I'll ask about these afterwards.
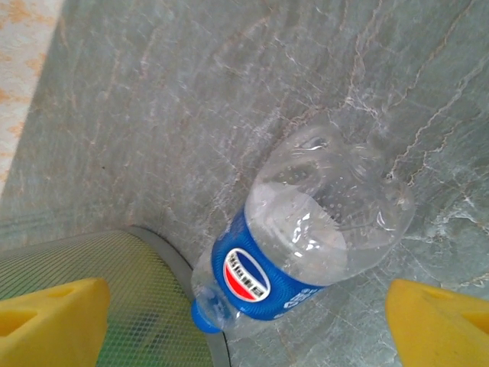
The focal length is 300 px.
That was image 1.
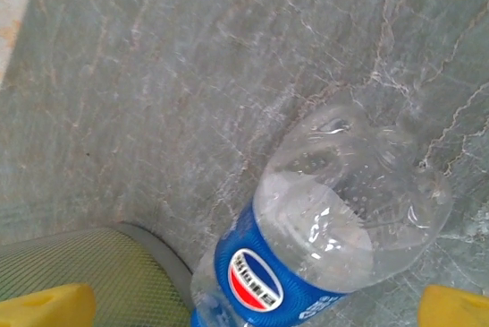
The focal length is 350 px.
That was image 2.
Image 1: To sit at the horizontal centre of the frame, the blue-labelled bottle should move left.
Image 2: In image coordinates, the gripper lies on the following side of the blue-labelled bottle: left.
